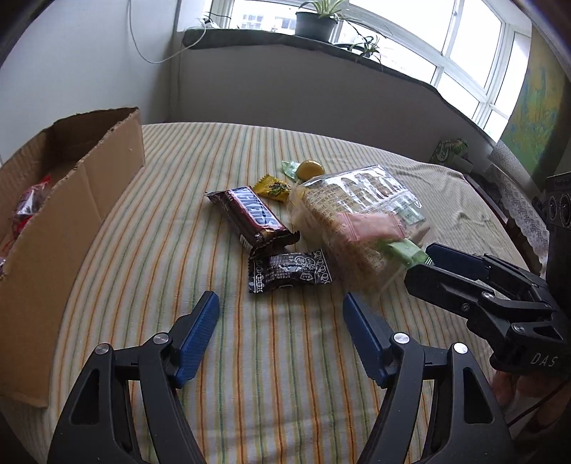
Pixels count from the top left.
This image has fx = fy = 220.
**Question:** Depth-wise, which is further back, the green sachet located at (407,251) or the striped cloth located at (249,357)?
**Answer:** green sachet

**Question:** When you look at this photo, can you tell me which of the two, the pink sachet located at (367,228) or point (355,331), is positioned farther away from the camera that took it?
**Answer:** pink sachet located at (367,228)

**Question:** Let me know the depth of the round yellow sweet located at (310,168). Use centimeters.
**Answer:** 21.2

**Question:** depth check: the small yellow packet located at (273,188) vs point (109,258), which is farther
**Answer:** small yellow packet located at (273,188)

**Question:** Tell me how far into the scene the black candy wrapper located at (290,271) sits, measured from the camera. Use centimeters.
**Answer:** 12.8

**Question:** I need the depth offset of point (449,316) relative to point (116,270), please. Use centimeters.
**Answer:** 2.4

